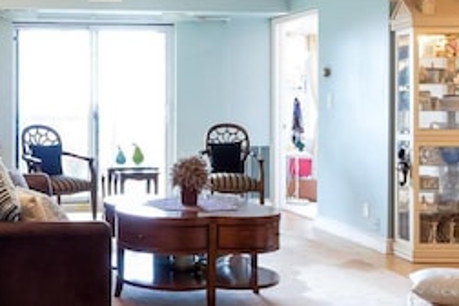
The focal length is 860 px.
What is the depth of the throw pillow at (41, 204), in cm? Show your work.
Edges: (18, 204), (66, 215)
True size ≈ 24.1 cm
Size in pixels = √((66 − 18)² + (215 − 204)²) = 49 px
Depth = focal length × true size ÷ size in pixels = 860 × 24.1 ÷ 49 = 423.0 cm
